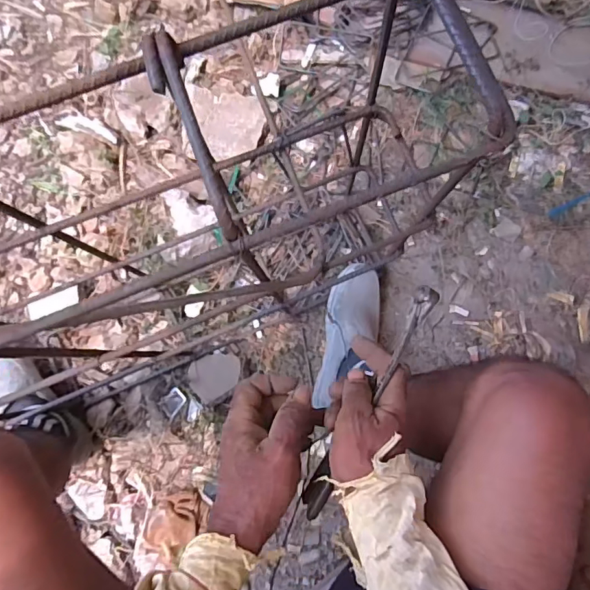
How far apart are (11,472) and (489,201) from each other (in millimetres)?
791

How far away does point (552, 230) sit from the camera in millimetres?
808

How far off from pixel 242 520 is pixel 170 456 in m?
0.502

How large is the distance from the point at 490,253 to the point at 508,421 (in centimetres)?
53.6

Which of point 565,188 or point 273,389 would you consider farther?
point 565,188

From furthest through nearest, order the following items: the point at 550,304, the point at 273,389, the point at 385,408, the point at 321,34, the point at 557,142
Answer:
the point at 321,34
the point at 557,142
the point at 550,304
the point at 273,389
the point at 385,408

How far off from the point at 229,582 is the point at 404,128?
85.8 centimetres

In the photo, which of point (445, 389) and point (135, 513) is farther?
point (135, 513)

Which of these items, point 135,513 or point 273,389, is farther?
point 135,513

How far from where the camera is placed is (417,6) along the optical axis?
997mm

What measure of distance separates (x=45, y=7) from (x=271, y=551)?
46.04 inches

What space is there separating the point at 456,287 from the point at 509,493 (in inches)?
20.11

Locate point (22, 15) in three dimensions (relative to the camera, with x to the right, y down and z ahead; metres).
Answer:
(-0.557, -0.580, 1.094)

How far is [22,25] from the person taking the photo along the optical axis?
1.082m

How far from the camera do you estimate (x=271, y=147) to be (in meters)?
0.515

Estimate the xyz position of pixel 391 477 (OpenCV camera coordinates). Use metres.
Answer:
(0.076, 0.141, 0.357)

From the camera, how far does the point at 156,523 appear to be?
2.584 ft

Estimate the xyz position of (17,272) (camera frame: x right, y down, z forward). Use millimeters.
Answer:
(-491, -39, 936)

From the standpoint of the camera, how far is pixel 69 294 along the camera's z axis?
87.7 cm

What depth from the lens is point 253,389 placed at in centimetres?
42.2

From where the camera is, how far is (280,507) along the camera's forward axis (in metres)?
0.368

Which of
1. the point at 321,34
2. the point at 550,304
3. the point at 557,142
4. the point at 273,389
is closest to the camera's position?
the point at 273,389

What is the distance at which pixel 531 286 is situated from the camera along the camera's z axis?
2.627 feet
